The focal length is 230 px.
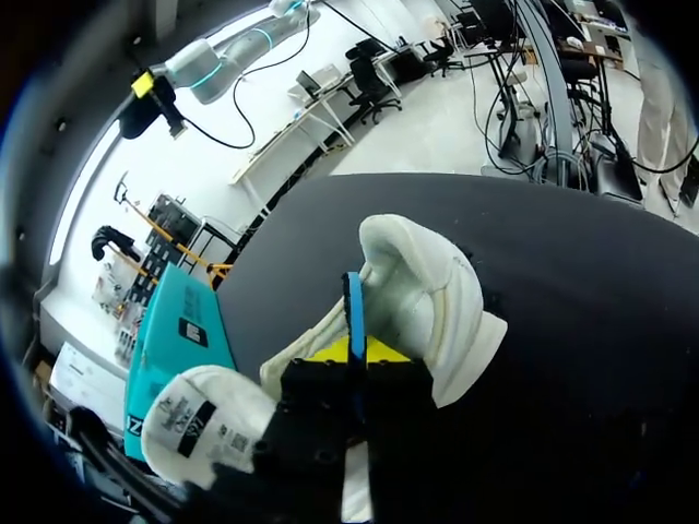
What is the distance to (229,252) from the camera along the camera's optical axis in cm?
277.3

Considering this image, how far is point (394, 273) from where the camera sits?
0.135m

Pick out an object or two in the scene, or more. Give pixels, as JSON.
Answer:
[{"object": "thin blue insole", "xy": [352, 317]}]

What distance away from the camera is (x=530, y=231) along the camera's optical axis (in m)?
0.167

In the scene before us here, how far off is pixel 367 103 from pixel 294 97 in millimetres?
1046

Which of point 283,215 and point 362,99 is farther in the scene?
point 362,99

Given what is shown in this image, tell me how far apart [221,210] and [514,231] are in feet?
9.879

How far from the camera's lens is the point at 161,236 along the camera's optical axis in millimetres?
1855

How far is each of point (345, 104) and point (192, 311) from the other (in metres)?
3.526

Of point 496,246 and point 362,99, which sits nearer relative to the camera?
point 496,246

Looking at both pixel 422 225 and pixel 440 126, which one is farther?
pixel 440 126

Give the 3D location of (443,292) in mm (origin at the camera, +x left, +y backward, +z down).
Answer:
(-40, -97, 16)

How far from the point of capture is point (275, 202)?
9.888 feet

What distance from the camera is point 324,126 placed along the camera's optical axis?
3001 millimetres

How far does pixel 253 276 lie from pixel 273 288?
10.4cm

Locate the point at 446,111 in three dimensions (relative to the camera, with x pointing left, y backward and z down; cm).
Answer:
(-95.8, -192.4, -152.0)

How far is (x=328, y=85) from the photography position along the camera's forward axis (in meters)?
2.752

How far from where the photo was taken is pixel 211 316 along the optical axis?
1.327 ft
